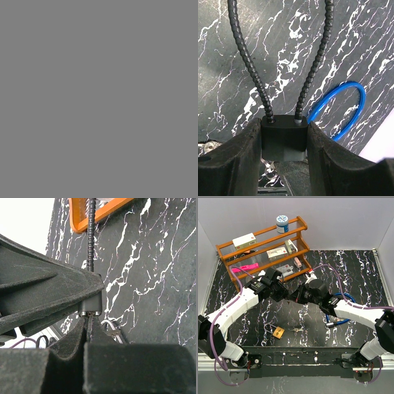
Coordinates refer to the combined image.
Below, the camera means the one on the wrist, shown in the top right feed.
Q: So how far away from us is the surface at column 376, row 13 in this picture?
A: 39.2 cm
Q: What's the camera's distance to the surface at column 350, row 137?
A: 59.1 cm
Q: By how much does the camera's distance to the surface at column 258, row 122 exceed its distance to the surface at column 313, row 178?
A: 3.5 cm
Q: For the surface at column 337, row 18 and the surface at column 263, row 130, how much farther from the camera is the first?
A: 20.8 cm
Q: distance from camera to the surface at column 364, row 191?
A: 4.5 cm
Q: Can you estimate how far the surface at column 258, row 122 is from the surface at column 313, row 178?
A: 5.6 cm
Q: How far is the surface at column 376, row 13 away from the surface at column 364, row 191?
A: 42.3 cm
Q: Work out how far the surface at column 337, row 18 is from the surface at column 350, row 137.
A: 37.8 cm
